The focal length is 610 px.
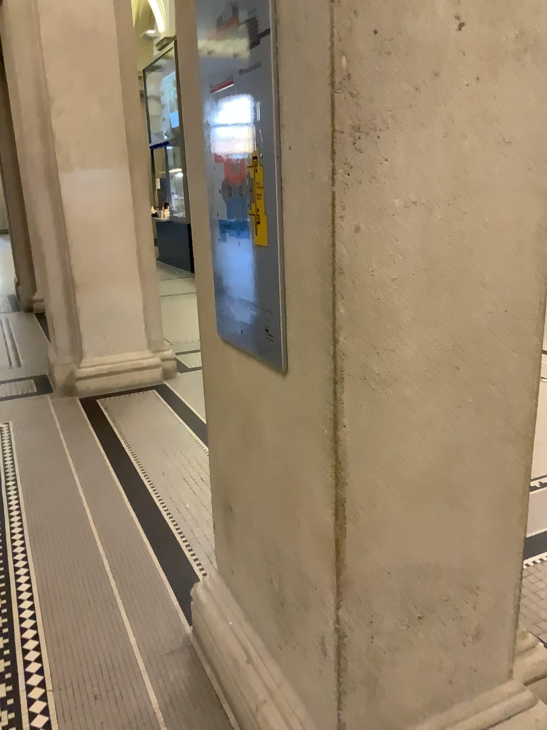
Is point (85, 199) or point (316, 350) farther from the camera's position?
point (85, 199)

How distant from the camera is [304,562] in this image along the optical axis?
1434 mm

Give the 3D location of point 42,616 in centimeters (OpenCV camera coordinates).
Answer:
(-89, 100, 236)

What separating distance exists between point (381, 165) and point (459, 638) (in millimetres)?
1156

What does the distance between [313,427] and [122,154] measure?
4241 mm

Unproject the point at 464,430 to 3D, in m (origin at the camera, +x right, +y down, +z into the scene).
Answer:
(0.43, 0.16, 1.36)

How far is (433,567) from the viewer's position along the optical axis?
4.63 ft

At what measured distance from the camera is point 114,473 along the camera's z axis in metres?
3.51

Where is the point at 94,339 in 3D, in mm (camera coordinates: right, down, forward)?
(-1466, -145, 4992)

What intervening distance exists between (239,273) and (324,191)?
0.45m

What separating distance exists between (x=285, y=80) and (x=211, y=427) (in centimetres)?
108

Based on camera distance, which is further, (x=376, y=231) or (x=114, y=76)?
(x=114, y=76)

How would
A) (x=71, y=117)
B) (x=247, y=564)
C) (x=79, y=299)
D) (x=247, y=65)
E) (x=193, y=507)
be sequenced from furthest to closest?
(x=79, y=299), (x=71, y=117), (x=193, y=507), (x=247, y=564), (x=247, y=65)

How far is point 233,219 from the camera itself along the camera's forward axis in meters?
1.49

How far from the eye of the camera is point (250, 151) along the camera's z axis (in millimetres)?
1354

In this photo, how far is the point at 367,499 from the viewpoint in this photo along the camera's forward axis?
1.28 meters

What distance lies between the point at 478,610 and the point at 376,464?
0.56m

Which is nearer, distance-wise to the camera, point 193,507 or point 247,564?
point 247,564

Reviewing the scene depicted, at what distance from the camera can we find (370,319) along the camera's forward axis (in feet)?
3.87

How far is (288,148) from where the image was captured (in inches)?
47.3

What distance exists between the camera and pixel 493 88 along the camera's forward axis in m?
1.17

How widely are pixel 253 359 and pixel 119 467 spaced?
2.33 metres

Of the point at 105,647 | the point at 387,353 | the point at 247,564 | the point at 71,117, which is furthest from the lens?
the point at 71,117
